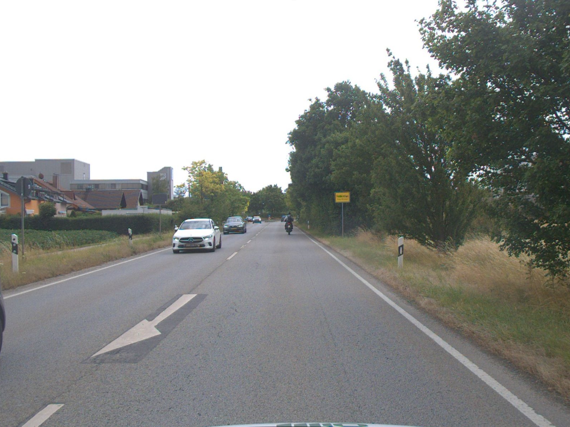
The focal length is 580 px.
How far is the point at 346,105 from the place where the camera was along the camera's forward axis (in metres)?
43.7

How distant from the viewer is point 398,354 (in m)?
6.34

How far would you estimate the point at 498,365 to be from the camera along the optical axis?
5.85m

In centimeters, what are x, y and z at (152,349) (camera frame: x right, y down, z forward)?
(-148, 145, 649)

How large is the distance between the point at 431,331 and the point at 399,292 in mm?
3829

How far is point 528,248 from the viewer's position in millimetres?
10301

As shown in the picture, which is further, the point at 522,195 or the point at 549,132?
the point at 522,195

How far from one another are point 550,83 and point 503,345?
5.27 meters

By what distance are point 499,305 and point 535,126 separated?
9.34 feet

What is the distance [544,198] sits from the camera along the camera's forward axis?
9270 millimetres

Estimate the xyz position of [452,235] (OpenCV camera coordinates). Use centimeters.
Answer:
(567, 72, 1944)

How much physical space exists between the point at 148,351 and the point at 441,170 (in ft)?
44.1

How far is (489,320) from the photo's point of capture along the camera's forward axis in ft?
24.1

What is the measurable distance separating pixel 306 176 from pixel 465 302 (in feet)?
110

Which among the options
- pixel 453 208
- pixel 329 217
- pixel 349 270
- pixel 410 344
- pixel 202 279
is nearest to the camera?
pixel 410 344

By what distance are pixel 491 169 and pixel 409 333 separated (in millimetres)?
4798

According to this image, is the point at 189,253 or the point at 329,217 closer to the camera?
the point at 189,253

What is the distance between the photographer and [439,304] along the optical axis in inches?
358

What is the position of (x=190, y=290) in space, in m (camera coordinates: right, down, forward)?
(-1.90, 1.47, 11.53)

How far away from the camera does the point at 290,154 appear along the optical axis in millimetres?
46723

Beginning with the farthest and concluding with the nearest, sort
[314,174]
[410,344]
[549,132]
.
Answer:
1. [314,174]
2. [549,132]
3. [410,344]

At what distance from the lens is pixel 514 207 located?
31.6ft
